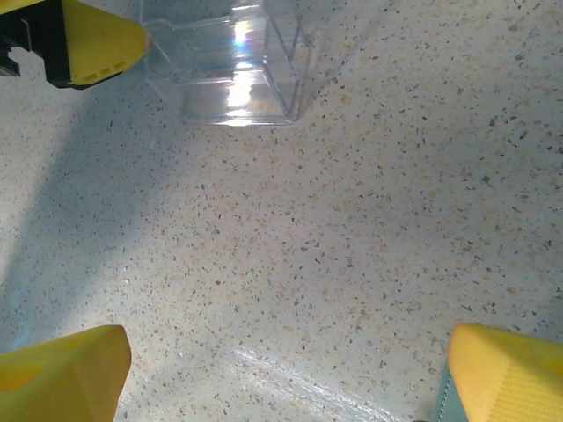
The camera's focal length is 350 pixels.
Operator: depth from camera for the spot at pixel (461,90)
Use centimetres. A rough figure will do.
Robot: 19 cm
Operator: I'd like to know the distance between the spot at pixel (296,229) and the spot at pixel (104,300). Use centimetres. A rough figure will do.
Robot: 19 cm
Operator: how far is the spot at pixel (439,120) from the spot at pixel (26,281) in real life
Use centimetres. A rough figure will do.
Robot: 41 cm
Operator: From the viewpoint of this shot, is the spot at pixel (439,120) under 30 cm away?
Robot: yes
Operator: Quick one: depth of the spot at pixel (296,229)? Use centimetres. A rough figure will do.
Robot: 23 cm
